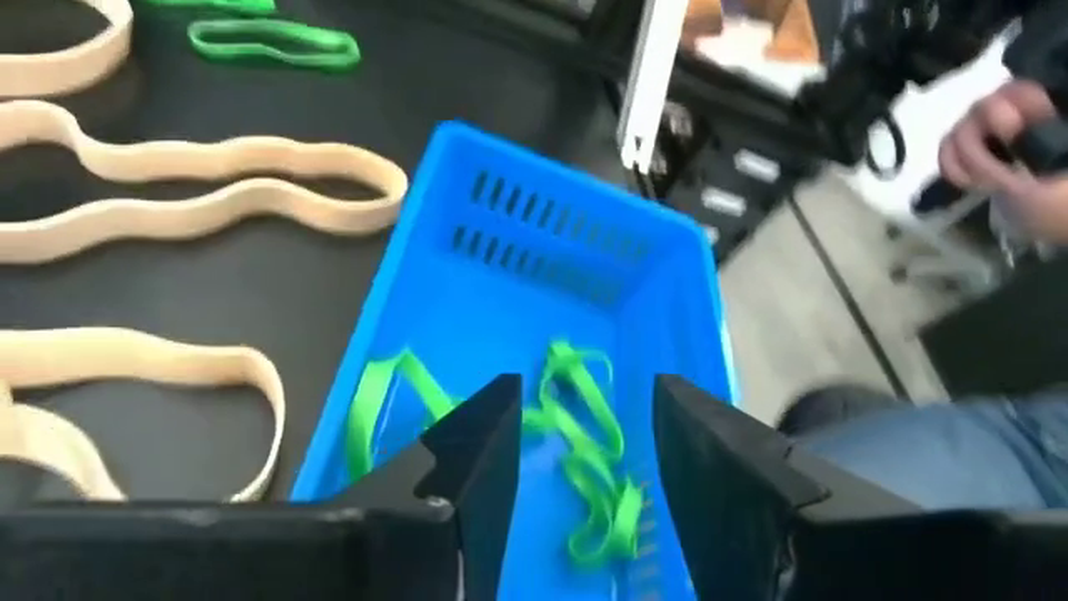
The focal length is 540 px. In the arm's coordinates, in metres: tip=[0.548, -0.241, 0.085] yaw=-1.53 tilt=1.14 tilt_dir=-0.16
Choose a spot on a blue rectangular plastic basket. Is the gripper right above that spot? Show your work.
Blue rectangular plastic basket: at (499, 234)
Where the gripper would land: (468, 536)
Error right in the image ≈ -0.004 m
Error up in the image ≈ 0.113 m
Image right, in the arm's axes = (cos(yaw), sin(yaw)) = (cos(-1.53), sin(-1.53)) = (0.041, -0.999)
Image up, in the arm's axes = (-sin(yaw), cos(yaw)) = (0.999, 0.041)
Move = error right * image right + error up * image up = -0.004 * (0.041, -0.999) + 0.113 * (0.999, 0.041) = (0.113, 0.009) m
Goal = tip + move = (0.548, -0.241) + (0.113, 0.009) = (0.661, -0.232) m
Length of the move = sqrt(0.113^2 + 0.009^2) = 0.113 m
Lined up (within 0.02 m)? 0.113 >= 0.02, so no
